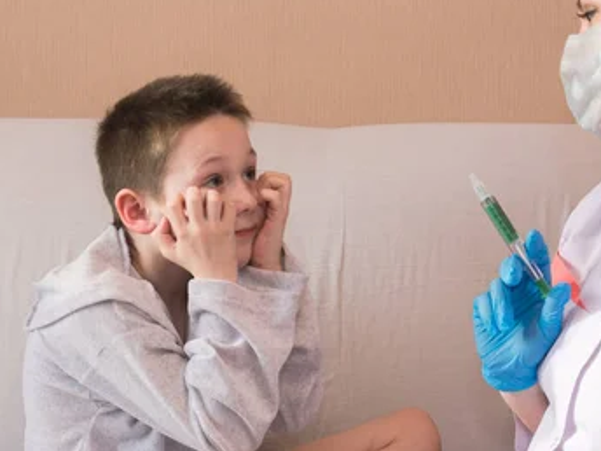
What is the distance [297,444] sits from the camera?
1.83 meters

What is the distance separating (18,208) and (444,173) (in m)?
0.66

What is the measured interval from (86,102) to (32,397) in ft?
2.62

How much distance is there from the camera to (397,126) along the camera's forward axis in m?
1.98

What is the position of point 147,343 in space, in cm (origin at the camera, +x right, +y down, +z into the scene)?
(-19, 15, 153)

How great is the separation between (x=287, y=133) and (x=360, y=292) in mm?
296

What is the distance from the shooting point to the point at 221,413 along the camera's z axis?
4.91 feet

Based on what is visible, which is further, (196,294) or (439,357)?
(439,357)

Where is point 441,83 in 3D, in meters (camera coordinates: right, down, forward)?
(0.26, -0.26, 2.24)

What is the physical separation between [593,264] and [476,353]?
0.37 meters

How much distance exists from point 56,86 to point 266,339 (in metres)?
0.91

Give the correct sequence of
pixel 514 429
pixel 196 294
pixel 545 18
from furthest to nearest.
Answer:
pixel 545 18, pixel 514 429, pixel 196 294

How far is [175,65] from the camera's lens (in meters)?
2.23

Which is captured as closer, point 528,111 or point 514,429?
point 514,429

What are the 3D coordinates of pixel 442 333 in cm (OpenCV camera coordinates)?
(22, 16, 184)

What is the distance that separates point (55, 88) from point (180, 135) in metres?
0.73

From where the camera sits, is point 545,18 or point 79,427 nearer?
point 79,427

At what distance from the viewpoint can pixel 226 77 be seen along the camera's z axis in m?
2.24

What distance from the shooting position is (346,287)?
6.07 ft

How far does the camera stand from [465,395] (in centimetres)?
184

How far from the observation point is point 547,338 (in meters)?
1.51

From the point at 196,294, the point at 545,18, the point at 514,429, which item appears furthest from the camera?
the point at 545,18

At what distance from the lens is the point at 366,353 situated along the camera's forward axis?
1838 millimetres
